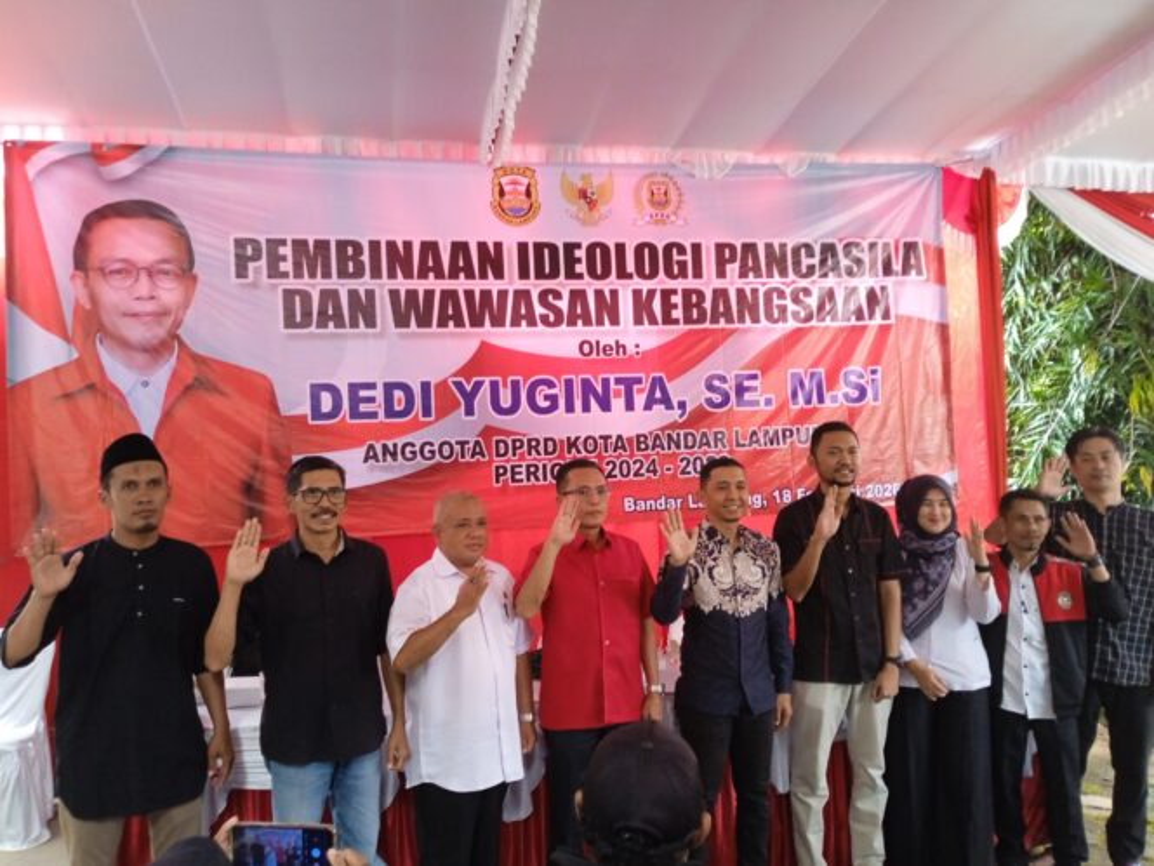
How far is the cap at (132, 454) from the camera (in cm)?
271.0
